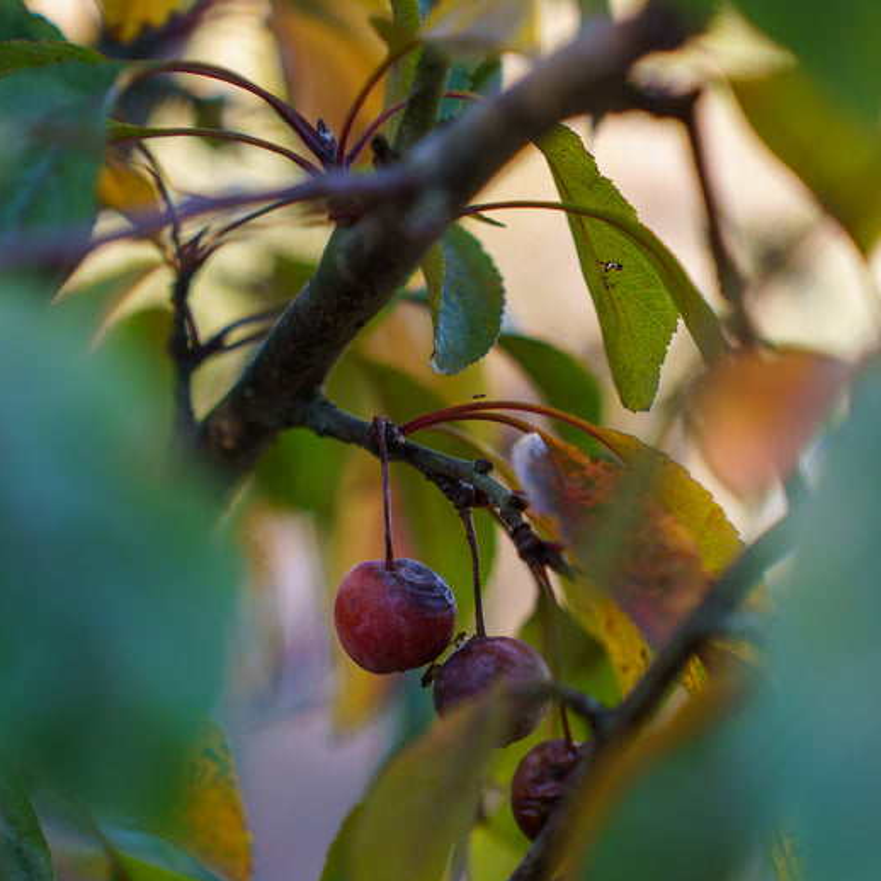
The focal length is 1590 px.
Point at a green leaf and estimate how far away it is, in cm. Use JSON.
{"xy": [614, 272], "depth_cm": 21.2}
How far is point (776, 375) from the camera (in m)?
0.158
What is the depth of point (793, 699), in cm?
12.4
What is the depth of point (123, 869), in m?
0.233
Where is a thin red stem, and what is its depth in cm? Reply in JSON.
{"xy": [502, 407], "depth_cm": 21.0}
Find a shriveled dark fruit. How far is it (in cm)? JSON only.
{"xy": [393, 614], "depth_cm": 19.6}
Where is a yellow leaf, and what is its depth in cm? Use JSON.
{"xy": [216, 813], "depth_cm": 22.3}
